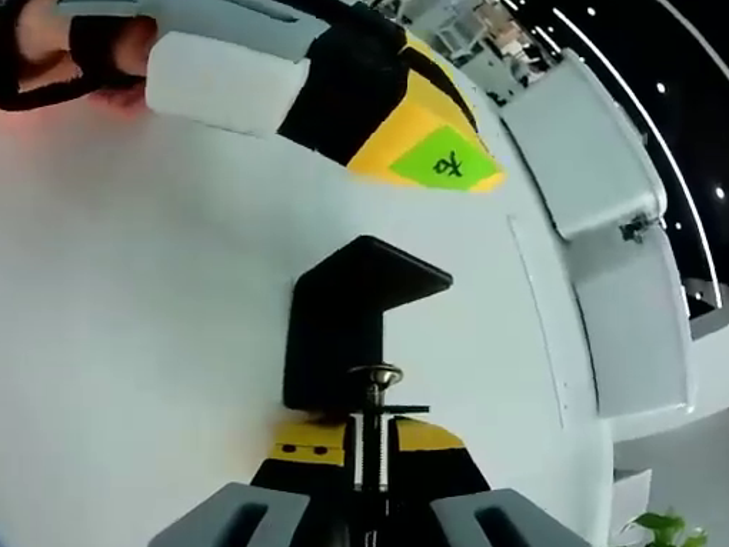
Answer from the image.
Q: Estimate the camera's range to the point at (525, 319).
Options: 200 mm | 289 mm
A: 289 mm
Q: depth from camera for the black C-clamp fixture at (340, 327)
Options: 132 mm | 67 mm | 17 mm | 34 mm
A: 132 mm
Q: How much distance separates the camera from the point at (588, 379)?
Options: 832 mm | 447 mm
A: 447 mm
Q: farther from camera: the point at (579, 100) than the point at (498, 442)?
Options: No | Yes
A: Yes
Q: closer one? the point at (621, 347) / the point at (289, 186)
Options: the point at (289, 186) | the point at (621, 347)
A: the point at (289, 186)
